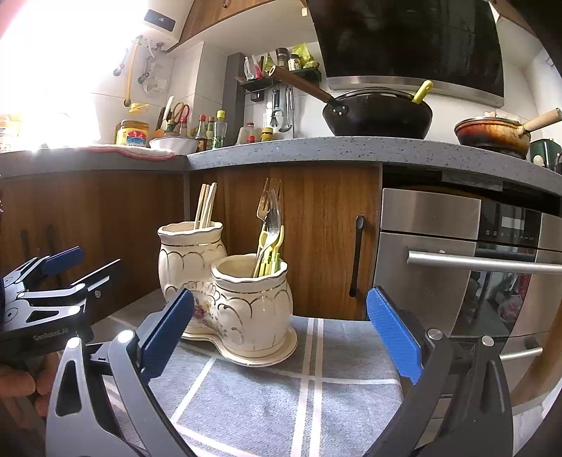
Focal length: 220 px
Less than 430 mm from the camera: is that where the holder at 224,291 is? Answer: yes
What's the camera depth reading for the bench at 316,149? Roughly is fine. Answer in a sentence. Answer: From the lens, the bench at 316,149 is about 351 mm away.
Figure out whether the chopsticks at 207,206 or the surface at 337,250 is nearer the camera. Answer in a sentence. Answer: In this photo, of the surface at 337,250 and the chopsticks at 207,206, the one closer to the camera is the chopsticks at 207,206.
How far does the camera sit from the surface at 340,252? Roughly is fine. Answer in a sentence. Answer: The distance between the lens and the surface at 340,252 is 389 mm.
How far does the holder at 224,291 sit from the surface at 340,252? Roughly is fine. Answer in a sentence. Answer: A string stretched from the surface at 340,252 to the holder at 224,291 would measure 256 mm.
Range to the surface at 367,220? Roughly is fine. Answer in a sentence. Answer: The camera sees the surface at 367,220 at a depth of 358 mm.
